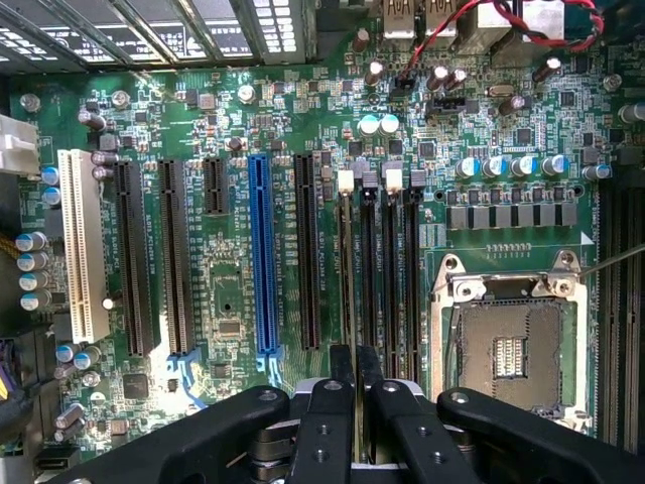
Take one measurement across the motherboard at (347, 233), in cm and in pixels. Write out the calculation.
True span ≈ 27.2 cm
Edges: (25, 249), (599, 221)
Apparent span = √((599 - 25)² + (249 - 221)²) = 575 px
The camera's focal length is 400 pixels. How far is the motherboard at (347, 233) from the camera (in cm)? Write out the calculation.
Distance from the camera = focal length · true span / apparent span = 400 · 27.2 / 575 = 18.9 cm
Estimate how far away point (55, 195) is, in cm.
18.2
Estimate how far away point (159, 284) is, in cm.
19.1
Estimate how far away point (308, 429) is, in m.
0.08
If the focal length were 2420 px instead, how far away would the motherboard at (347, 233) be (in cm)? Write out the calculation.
Distance from the camera = focal length · true span / apparent span = 2420 · 27.2 / 575 = 114.5 cm
